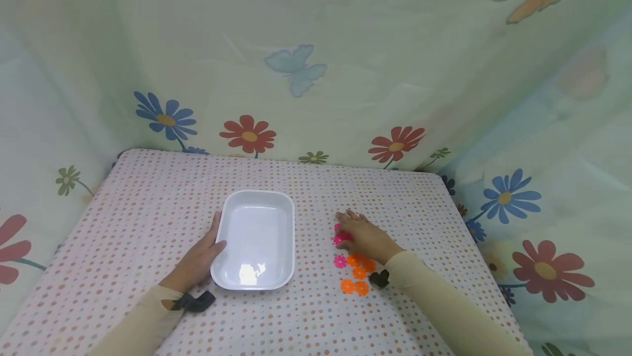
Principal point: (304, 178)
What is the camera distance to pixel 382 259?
491mm

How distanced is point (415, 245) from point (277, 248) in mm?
366

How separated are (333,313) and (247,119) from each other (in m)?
0.532

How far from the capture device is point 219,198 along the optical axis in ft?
2.071

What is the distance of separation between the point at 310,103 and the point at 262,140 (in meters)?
0.185

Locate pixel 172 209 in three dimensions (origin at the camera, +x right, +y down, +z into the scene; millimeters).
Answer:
(-329, 85, 587)

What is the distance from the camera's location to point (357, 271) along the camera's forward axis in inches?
21.77

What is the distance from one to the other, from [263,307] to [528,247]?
2.182 feet

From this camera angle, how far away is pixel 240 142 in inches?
26.71

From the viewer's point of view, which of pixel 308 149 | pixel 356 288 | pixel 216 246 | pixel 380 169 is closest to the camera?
pixel 216 246

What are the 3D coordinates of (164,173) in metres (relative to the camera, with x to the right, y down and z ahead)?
(-0.386, -0.017, 0.652)

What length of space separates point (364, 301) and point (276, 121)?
0.509 m

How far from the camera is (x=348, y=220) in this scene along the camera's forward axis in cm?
58.8

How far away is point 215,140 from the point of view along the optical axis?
665 millimetres

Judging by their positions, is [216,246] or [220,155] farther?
[220,155]

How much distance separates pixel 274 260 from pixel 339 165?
1.297 feet

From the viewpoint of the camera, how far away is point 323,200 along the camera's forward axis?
2.214ft

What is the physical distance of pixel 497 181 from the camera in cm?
68.7

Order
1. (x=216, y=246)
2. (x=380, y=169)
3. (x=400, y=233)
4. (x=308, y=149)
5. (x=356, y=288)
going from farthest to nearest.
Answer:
(x=380, y=169) > (x=308, y=149) > (x=400, y=233) > (x=356, y=288) > (x=216, y=246)

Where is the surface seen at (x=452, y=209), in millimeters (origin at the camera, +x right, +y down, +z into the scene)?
(461, 104, 725)

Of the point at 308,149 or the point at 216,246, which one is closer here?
the point at 216,246

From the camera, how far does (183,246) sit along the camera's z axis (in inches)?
21.05

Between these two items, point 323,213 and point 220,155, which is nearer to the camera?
point 323,213
